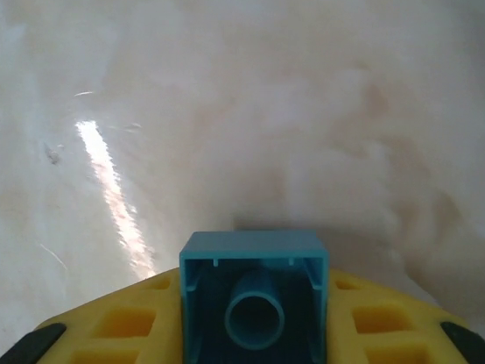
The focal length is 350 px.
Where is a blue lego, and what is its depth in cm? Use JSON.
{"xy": [255, 287], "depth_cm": 7.4}
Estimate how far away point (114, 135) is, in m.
0.109
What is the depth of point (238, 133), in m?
0.103
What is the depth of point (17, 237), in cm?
11.5
